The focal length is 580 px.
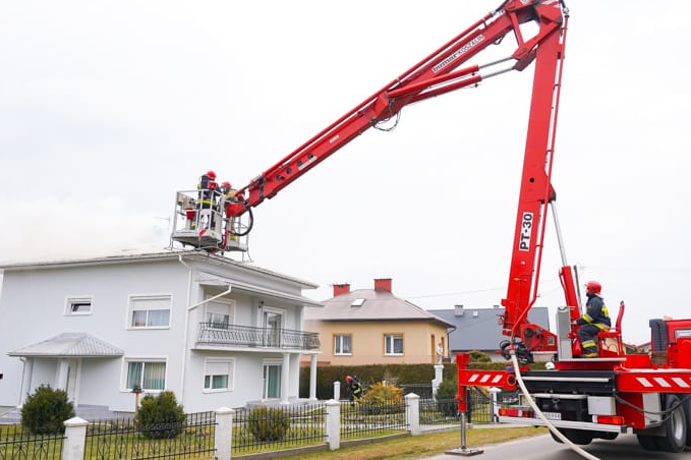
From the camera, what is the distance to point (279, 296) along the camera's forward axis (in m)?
25.6

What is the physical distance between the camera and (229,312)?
24.8 meters

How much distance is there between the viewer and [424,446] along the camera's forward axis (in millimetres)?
12972

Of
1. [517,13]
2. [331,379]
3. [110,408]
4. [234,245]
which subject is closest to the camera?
[517,13]

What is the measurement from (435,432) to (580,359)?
7.57 metres

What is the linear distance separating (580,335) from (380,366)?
2522cm

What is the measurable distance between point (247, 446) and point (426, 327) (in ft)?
82.6

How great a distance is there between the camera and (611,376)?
29.6ft

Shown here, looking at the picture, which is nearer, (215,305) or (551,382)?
(551,382)

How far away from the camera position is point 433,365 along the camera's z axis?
34158 millimetres

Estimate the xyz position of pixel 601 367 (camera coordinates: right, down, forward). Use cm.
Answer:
(427, 229, 948)

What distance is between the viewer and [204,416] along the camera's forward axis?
65.4 ft

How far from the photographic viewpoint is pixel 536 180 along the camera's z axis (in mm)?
10981

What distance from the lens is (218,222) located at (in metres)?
15.9

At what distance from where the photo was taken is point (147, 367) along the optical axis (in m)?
22.4

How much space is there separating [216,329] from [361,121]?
39.6 feet

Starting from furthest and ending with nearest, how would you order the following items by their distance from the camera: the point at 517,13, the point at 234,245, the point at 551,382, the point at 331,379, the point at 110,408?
the point at 331,379 > the point at 110,408 > the point at 234,245 > the point at 517,13 > the point at 551,382

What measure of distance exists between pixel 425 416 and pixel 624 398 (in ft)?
30.8

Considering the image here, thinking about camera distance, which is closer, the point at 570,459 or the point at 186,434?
the point at 570,459

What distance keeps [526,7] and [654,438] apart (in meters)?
9.08

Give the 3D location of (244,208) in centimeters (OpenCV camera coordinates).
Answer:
(-278, -61, 1617)

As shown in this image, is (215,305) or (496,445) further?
(215,305)

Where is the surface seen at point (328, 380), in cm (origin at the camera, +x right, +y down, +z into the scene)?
(-102, 903, 3505)
